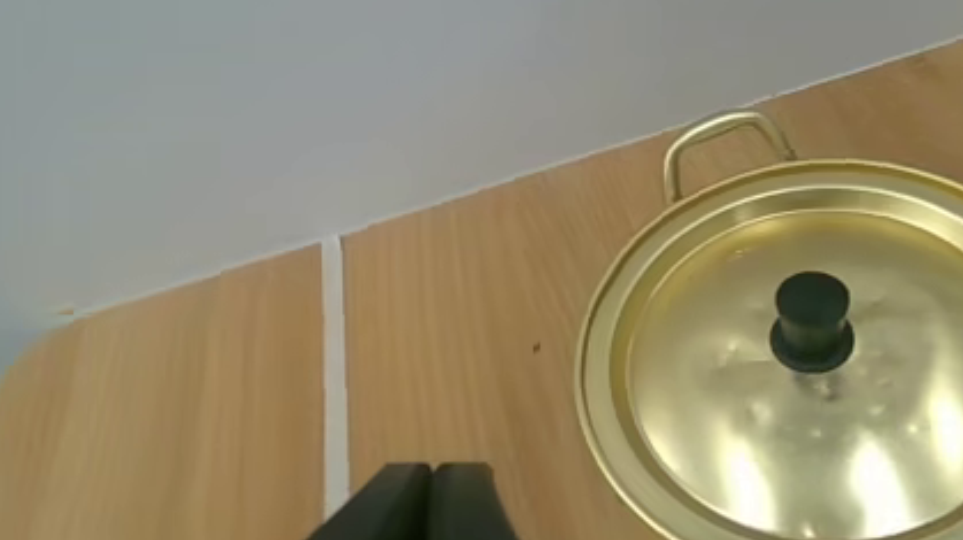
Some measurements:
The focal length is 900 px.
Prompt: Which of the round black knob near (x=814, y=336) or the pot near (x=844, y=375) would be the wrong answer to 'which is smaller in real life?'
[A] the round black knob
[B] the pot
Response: [B] the pot

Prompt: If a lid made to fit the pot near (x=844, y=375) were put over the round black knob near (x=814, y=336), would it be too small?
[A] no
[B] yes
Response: [A] no

